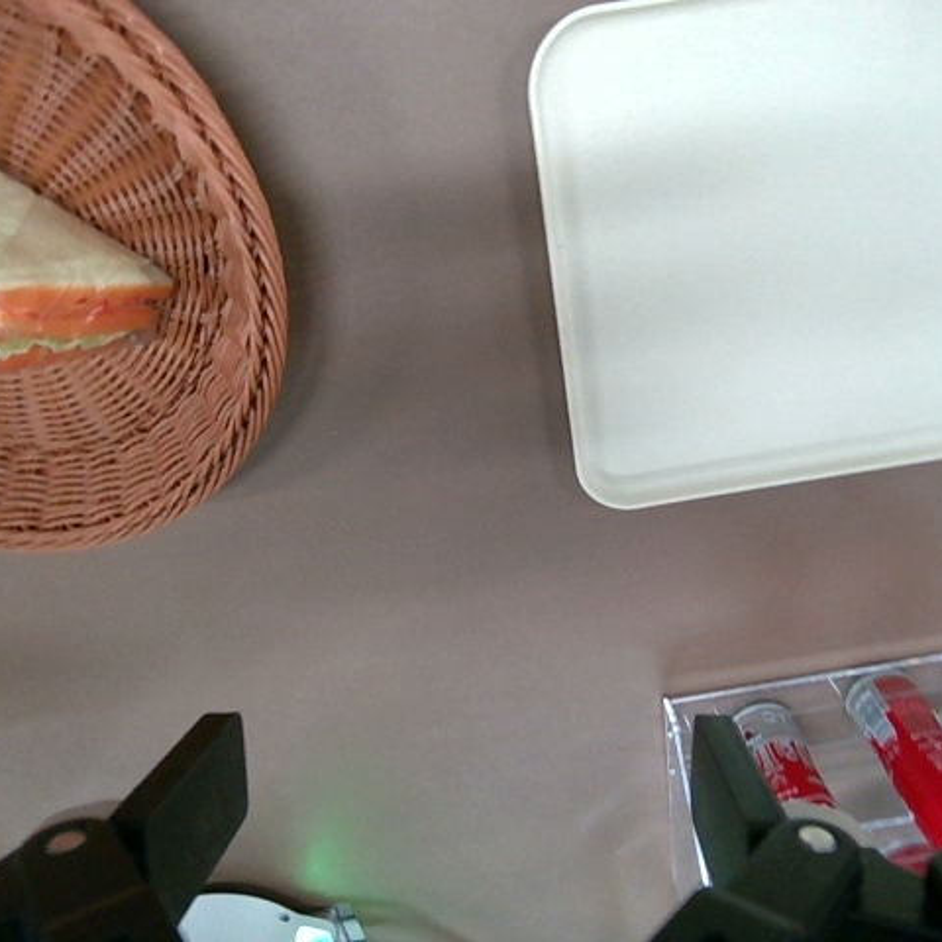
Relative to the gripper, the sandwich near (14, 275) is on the left.
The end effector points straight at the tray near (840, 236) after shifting 18 cm right and 14 cm up.
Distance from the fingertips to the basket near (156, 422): 33 cm.
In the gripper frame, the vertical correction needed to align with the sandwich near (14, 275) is 11 cm up.
